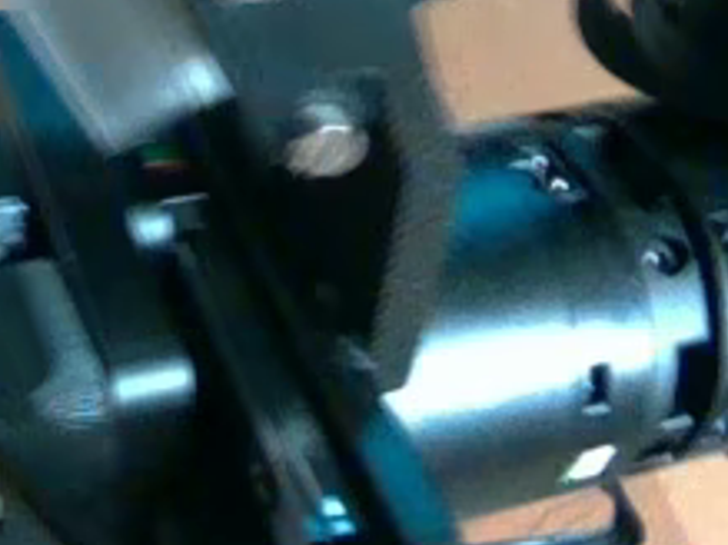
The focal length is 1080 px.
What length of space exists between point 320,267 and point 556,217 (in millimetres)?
39

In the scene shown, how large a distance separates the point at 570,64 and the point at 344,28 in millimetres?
901

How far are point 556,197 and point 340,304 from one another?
0.134 ft

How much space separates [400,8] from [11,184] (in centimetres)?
5.8

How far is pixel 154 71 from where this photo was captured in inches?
3.30

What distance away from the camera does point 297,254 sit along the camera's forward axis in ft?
0.40

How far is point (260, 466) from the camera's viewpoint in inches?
4.30

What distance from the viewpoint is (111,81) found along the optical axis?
8.3 centimetres

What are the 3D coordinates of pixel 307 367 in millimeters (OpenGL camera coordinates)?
(-6, -10, -114)

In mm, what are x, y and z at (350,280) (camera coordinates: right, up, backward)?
(-2, -1, -118)

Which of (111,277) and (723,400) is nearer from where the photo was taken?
(111,277)

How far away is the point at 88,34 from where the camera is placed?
79mm

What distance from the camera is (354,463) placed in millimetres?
109

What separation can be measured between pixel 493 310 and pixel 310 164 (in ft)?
0.15

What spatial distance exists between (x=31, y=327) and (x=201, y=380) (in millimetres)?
19

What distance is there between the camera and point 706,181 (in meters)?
0.15

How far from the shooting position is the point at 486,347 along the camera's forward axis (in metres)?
0.14

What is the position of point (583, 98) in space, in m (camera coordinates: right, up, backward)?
(0.172, 0.144, -0.959)

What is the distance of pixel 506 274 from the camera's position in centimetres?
14.1
